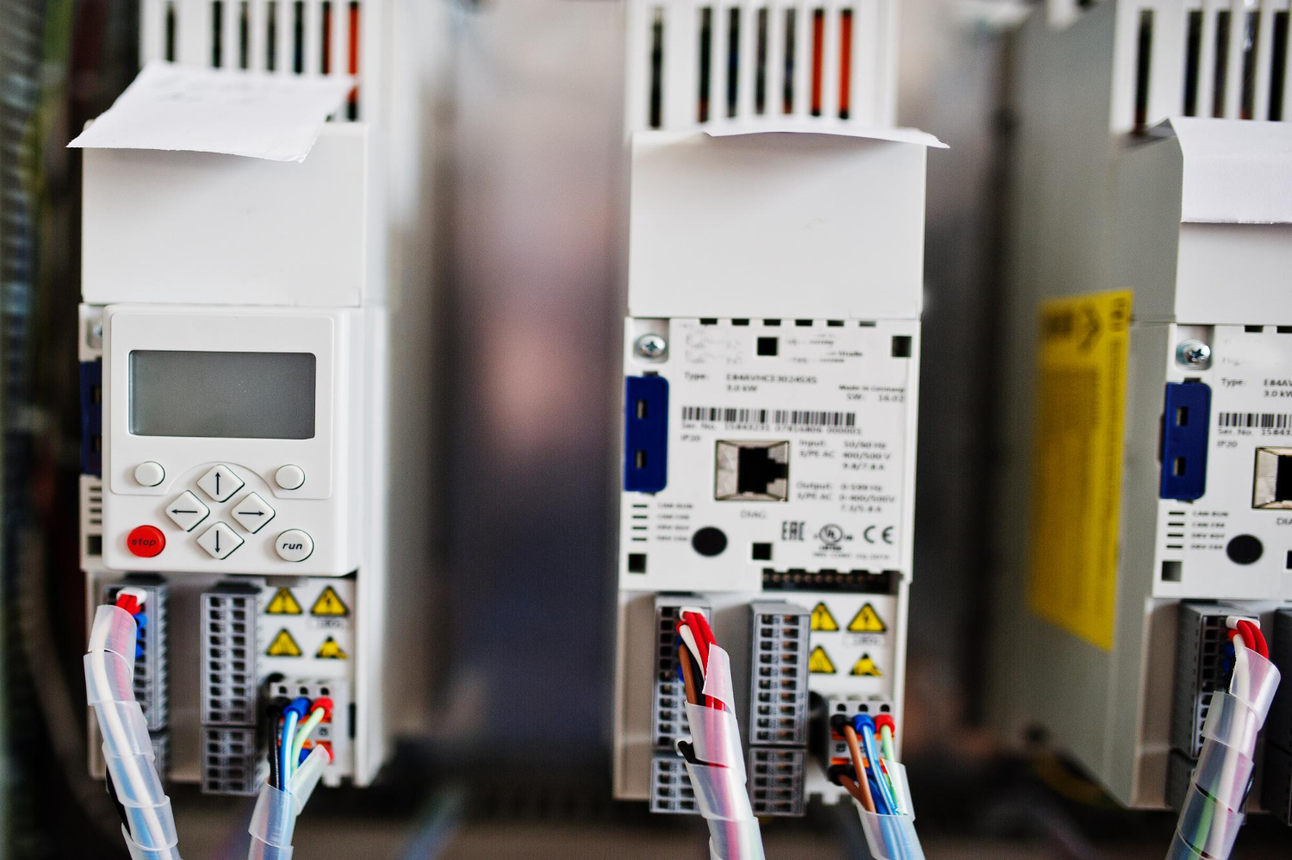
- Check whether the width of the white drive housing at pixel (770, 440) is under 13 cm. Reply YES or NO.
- YES
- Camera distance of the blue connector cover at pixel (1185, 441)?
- I'd say 24.6 cm.
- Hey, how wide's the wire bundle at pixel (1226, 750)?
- About 1.2 cm.
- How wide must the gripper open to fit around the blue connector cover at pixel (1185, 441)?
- 1.1 cm wide.
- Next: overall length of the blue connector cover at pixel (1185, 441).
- close to 2.8 cm
